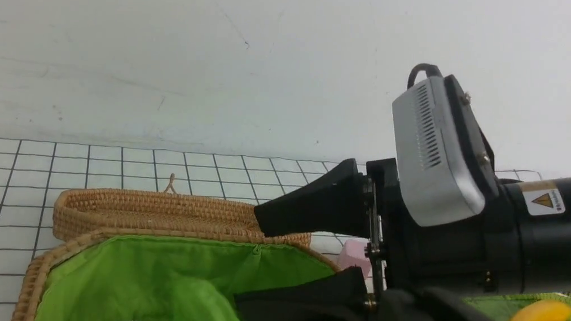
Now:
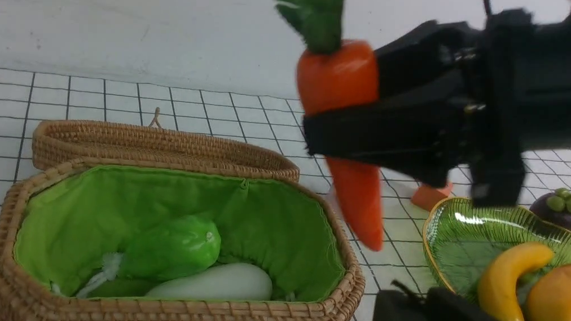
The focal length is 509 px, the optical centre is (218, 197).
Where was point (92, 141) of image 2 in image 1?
[109, 209]
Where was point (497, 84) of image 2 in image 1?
moved
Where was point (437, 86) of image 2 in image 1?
moved
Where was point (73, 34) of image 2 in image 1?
[91, 106]
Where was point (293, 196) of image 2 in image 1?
[305, 261]
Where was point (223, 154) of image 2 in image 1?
[236, 218]
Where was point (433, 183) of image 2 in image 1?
moved
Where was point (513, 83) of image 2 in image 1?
moved
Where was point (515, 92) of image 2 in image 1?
moved
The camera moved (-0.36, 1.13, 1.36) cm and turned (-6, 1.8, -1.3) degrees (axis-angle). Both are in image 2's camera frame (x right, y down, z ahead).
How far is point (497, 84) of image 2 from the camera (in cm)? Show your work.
Match in image 1: it moved, so can't triangulate
Depth: about 22.5 cm
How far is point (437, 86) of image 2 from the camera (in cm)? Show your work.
Match in image 1: it moved, so can't triangulate
Depth: about 23.6 cm
